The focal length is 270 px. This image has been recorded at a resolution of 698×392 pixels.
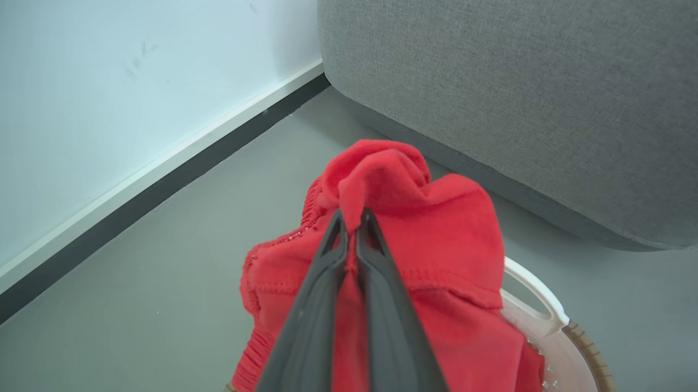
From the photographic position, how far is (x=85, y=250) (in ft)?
1.214

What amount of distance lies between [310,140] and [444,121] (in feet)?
0.863

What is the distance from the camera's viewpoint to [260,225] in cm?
41.0

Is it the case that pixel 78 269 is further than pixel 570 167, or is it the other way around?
pixel 78 269

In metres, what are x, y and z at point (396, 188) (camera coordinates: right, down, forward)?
(0.019, -0.008, 0.109)

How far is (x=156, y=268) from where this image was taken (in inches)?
14.59

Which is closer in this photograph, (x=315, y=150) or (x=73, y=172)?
(x=73, y=172)

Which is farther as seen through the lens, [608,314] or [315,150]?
[315,150]

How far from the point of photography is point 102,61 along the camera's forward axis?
286mm

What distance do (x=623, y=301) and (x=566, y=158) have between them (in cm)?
24.5

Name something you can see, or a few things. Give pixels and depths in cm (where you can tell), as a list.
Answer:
- dark baseboard [154, 189]: 40.9 cm
- red cloth [437, 233]

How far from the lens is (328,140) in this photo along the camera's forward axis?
50.5 centimetres

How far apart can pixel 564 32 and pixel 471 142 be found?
0.450ft

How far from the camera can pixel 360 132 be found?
0.514 metres

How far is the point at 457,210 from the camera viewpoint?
0.394ft

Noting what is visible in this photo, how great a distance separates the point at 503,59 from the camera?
0.811 ft

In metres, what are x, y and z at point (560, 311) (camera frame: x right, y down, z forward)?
(0.164, 0.081, 0.199)

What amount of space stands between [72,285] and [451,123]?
1.866ft
